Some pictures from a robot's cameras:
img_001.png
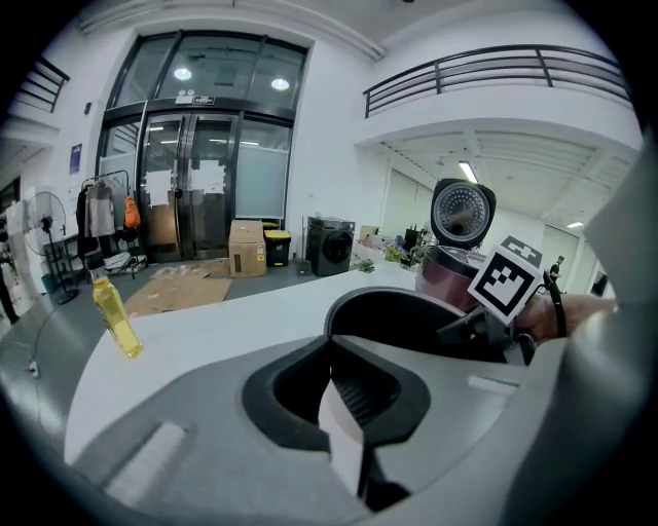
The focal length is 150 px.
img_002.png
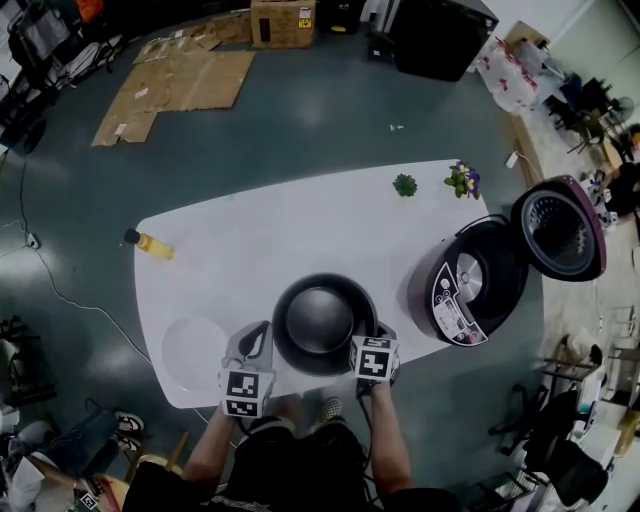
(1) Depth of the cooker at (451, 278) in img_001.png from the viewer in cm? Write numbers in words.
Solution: thirty-one centimetres
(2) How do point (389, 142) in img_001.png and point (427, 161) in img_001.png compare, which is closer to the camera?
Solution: point (389, 142) in img_001.png
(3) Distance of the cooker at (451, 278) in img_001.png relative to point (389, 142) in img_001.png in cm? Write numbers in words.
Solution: three hundred sixty-nine centimetres
